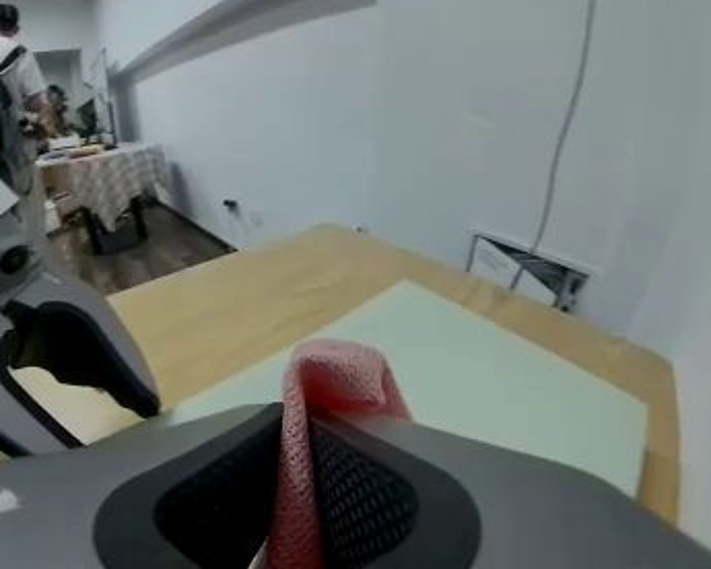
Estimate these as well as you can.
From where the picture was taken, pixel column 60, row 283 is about 13.7 cm away.
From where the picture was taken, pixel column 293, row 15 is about 93.8 cm away.
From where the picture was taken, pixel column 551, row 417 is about 19.7 cm away.
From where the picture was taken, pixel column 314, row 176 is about 121.5 cm away.
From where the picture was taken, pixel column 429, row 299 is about 30.7 cm away.
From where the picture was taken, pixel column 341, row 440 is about 8.8 cm away.
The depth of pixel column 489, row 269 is 78.4 cm.
